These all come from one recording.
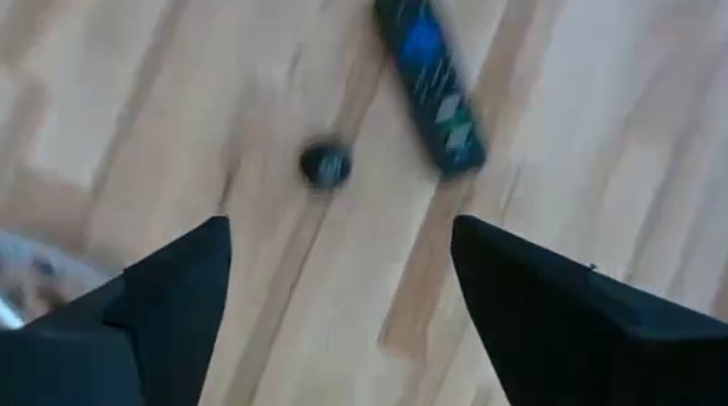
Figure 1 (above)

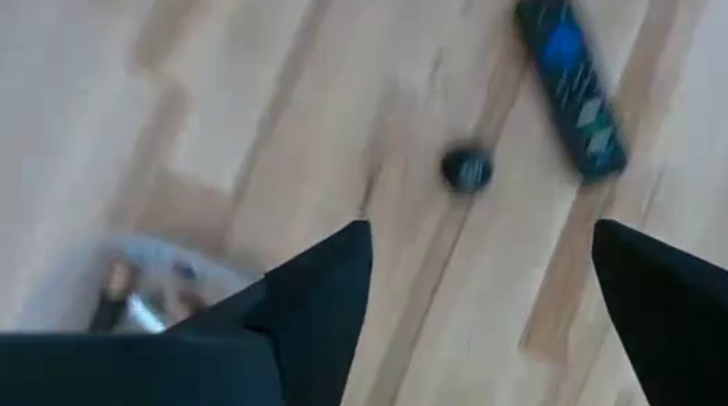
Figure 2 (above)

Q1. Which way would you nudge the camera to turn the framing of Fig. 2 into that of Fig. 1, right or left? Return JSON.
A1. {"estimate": "right"}

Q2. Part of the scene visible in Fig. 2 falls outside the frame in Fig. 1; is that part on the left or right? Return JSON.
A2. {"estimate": "left"}

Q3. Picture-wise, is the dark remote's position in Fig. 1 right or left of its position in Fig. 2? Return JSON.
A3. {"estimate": "left"}

